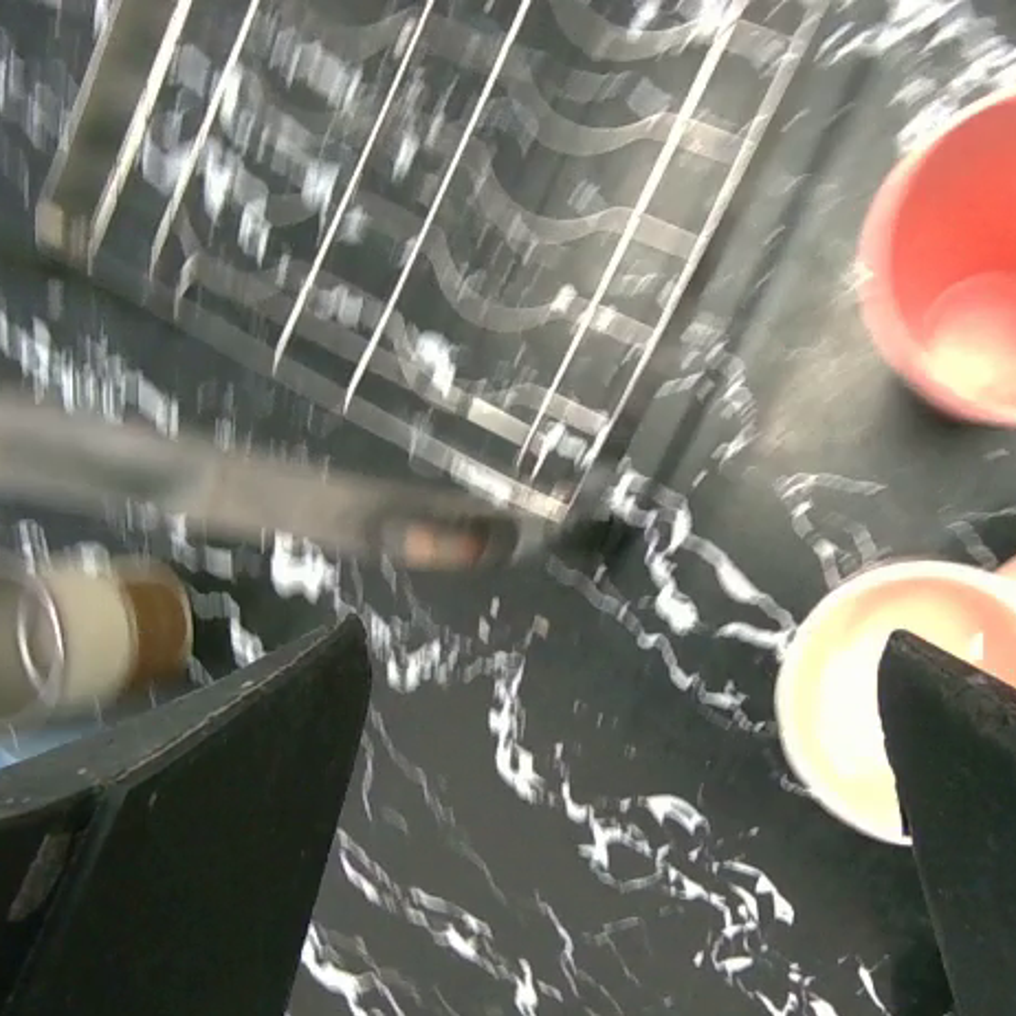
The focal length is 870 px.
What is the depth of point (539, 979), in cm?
39.6
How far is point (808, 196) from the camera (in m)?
0.35
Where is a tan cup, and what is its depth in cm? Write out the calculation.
Pixel: (51, 643)
Endpoints: (67, 561), (67, 718)
Span in the image = 718 - 561 = 157 px
Physical span ≈ 7.0 cm
Depth = focal length × physical span / span in the image = 870 × 7.0 / 157 = 38.8 cm
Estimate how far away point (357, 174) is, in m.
0.41
